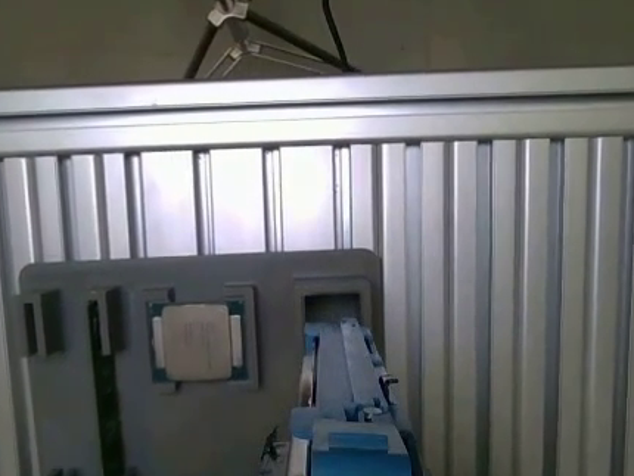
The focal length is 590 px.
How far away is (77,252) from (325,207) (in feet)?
0.474

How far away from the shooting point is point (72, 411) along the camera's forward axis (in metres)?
0.326

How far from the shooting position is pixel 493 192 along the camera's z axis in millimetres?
334

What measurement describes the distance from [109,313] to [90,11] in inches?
37.53

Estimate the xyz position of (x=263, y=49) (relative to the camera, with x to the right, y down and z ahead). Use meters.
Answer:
(-0.093, -0.322, 1.027)

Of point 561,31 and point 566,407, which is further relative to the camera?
point 561,31

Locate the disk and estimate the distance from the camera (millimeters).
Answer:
(350, 464), 113 millimeters

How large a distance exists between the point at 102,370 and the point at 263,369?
3.46 inches

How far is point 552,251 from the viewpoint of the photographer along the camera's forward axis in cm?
33.7

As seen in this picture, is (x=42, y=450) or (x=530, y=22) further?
(x=530, y=22)

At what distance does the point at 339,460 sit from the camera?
0.374 ft

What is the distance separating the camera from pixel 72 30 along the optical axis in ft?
3.563

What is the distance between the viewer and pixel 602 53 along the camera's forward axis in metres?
1.091

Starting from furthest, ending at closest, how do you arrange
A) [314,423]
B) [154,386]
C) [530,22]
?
1. [530,22]
2. [154,386]
3. [314,423]

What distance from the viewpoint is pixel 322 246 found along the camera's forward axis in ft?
1.090

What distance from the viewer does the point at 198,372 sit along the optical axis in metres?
0.313

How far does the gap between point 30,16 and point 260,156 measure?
38.37 inches

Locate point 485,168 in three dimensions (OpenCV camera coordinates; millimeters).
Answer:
(94, -38, 336)
